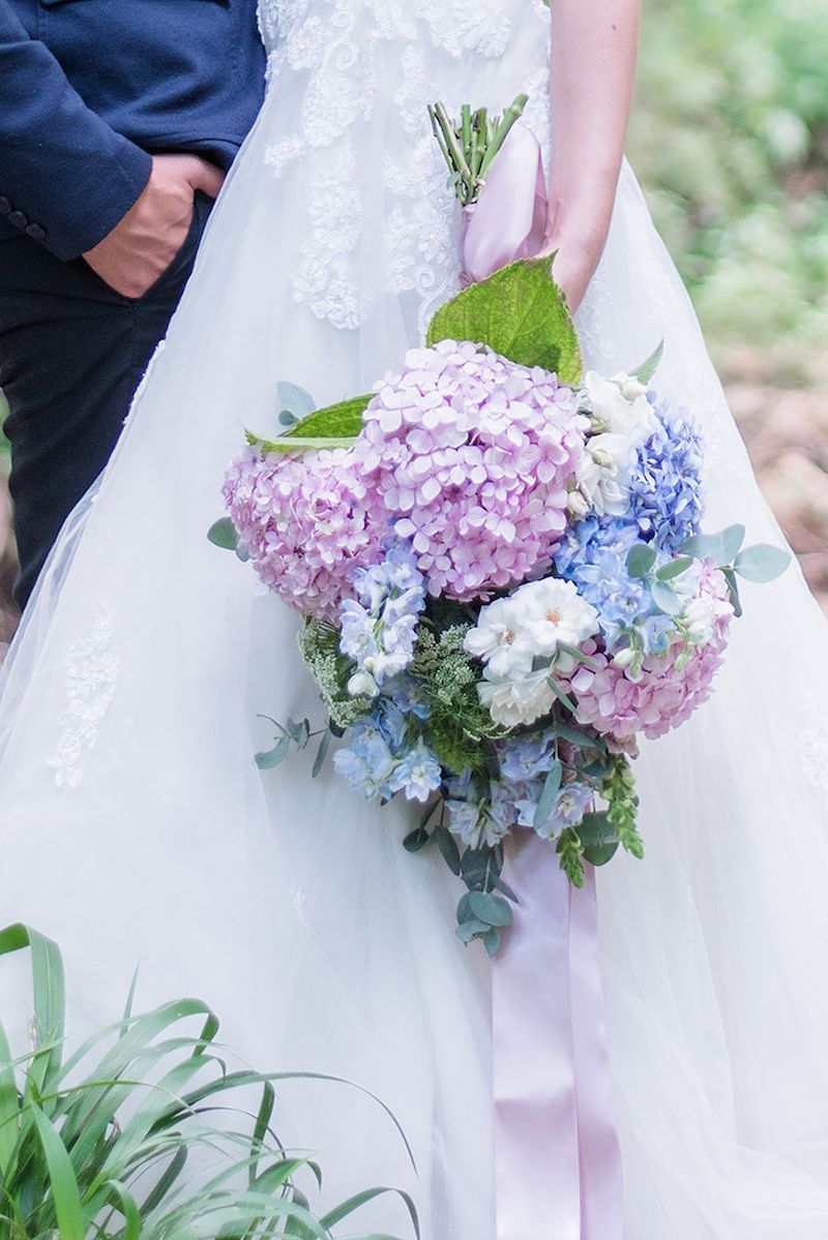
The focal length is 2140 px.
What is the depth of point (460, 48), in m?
1.659
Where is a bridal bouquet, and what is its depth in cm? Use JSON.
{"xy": [494, 581], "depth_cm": 141.6}
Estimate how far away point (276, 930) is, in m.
1.516
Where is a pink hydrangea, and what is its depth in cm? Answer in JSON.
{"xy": [472, 464], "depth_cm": 138.5}
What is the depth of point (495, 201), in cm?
158.0
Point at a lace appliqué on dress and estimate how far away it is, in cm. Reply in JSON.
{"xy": [85, 699], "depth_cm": 157.4}
